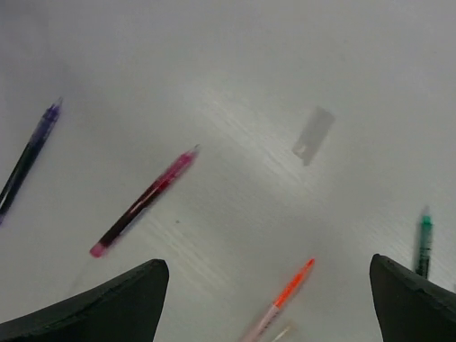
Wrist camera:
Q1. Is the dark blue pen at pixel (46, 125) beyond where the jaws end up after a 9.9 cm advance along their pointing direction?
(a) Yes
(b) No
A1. (a)

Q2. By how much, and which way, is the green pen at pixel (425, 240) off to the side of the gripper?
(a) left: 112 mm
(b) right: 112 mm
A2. (b)

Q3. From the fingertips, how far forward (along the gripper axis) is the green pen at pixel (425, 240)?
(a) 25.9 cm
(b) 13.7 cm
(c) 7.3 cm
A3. (c)

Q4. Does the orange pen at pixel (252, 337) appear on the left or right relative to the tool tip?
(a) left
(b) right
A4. (a)

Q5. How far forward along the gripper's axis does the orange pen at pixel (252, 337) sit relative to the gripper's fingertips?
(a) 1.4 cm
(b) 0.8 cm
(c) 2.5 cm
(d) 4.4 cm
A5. (c)

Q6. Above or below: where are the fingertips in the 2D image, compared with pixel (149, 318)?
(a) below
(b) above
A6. (b)

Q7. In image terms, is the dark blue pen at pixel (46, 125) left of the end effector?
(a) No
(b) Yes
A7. (b)

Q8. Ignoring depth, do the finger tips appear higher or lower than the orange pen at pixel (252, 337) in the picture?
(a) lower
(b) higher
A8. (b)

